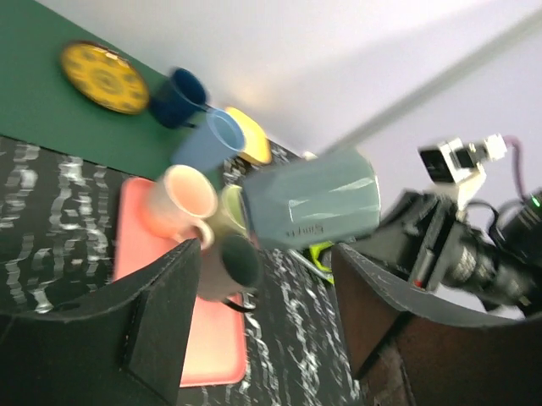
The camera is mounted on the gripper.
<question>Looking at this image, would you say the grey-blue mug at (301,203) sits more than 3.7 inches from the gripper's fingertips in a direct line?
a) Yes
b) No</question>
<answer>a) Yes</answer>
<question>Which horizontal direction does the grey-blue mug take toward the pink tray at (215,361) in this image, right or left?
a) right
b) left</question>
<answer>b) left</answer>
<question>With respect to the picture, does the grey-blue mug head down or up to reach the pink tray at (215,361)?
a) up
b) down</question>
<answer>b) down</answer>
<question>In comparison to the pink tray at (215,361), how is the grey-blue mug placed relative to the camera: farther or closer?
a) closer
b) farther</question>
<answer>a) closer</answer>
